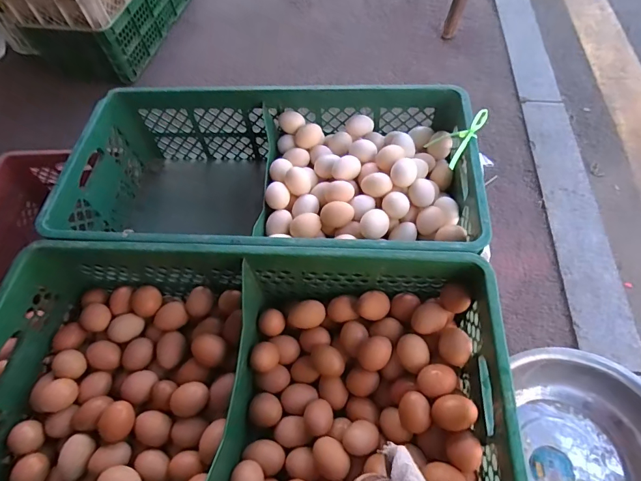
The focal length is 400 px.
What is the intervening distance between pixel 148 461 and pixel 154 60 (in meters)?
1.144

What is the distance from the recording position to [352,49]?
1.258 m

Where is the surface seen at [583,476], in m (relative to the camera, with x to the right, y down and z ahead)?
(0.437, 0.393, 0.673)

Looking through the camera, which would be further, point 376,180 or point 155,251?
point 376,180

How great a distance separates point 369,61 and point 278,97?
0.640m

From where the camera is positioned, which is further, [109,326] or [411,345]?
[109,326]

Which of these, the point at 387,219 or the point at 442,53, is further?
the point at 442,53

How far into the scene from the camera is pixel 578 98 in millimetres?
1144

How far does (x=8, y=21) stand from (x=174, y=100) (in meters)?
0.818

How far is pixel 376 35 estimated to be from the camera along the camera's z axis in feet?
4.228

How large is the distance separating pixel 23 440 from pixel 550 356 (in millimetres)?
798

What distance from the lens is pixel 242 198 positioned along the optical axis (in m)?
0.829

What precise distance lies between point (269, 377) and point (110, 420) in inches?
8.31

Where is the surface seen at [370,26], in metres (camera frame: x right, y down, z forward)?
(0.164, -0.693, 1.311)

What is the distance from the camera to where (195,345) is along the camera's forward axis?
56.0 centimetres

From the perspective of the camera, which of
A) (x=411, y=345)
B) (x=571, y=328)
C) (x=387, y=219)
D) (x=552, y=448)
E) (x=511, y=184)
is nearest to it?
(x=411, y=345)

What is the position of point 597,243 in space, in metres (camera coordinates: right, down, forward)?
(0.607, 0.006, 0.886)

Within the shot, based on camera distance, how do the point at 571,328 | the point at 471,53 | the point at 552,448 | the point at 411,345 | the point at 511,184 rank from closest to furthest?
the point at 411,345, the point at 552,448, the point at 571,328, the point at 511,184, the point at 471,53

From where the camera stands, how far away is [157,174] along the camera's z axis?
842 mm

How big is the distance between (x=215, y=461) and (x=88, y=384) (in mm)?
246

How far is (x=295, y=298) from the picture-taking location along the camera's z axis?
64.9 cm

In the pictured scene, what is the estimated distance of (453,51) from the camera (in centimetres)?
123.8

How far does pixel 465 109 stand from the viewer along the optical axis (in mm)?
635
